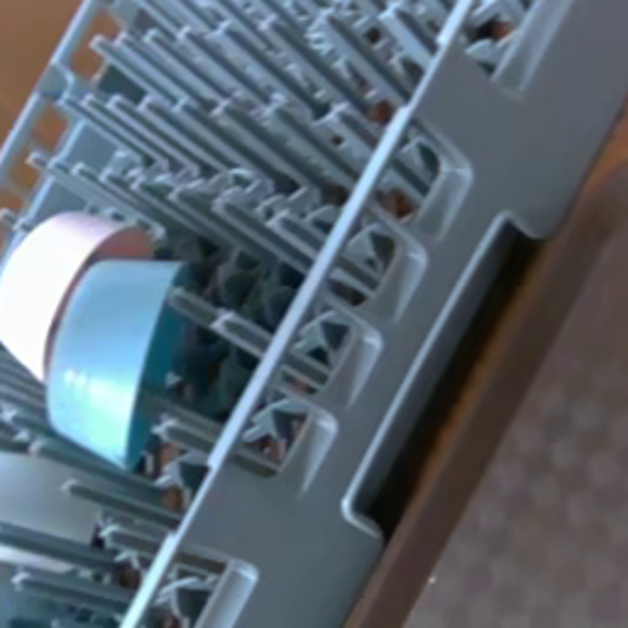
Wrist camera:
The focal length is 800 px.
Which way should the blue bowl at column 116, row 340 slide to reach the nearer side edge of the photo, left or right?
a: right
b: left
b
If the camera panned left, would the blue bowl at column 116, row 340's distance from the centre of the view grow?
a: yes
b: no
b
